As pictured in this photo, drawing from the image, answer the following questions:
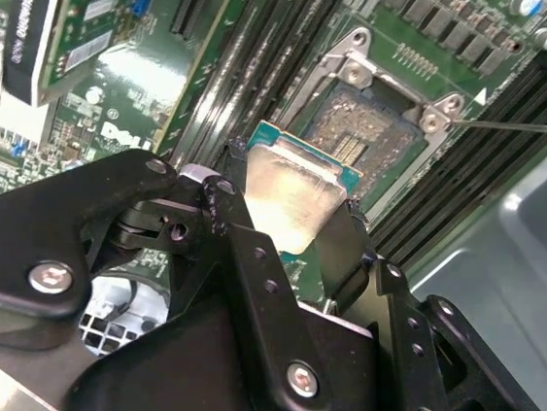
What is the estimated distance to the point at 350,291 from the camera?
124mm

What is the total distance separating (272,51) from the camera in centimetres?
16.9

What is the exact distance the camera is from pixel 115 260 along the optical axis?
0.09 m

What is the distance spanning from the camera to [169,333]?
65mm

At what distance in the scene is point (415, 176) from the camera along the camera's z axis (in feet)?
0.68

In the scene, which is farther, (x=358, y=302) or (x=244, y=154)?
(x=244, y=154)

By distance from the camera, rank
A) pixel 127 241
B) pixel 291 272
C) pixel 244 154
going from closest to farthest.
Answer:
1. pixel 127 241
2. pixel 244 154
3. pixel 291 272

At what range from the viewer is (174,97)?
0.18m

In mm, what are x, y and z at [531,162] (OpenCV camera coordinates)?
(134, -22, 202)

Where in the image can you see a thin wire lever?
(508, 126)

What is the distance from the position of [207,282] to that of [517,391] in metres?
0.08

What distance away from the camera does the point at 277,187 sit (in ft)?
0.47

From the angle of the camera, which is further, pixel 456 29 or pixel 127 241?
pixel 456 29

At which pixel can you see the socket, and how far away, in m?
[368, 128], 0.189 m

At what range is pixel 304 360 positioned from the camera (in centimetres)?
6.5

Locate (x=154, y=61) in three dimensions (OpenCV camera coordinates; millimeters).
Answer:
(-53, -65, 173)

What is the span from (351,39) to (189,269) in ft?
0.40

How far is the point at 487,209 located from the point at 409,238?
0.147ft

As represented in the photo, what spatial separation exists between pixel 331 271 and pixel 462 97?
110 millimetres
